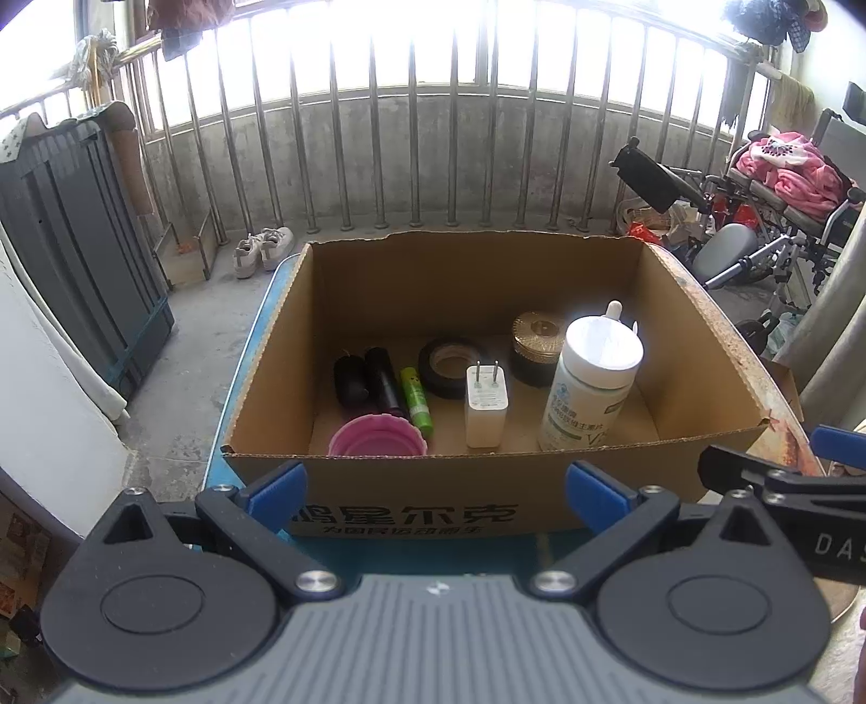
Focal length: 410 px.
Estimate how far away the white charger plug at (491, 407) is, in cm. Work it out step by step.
Physical size ≈ 3.0 cm
Opposite edges: (465, 407), (507, 407)
Size in pixels = 507 - 465 = 42 px
Depth = focal length * physical size / size in pixels = 410 * 3.0 / 42 = 29.3 cm
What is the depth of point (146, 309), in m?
1.03
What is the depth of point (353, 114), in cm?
128.5
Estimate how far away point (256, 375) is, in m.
0.21
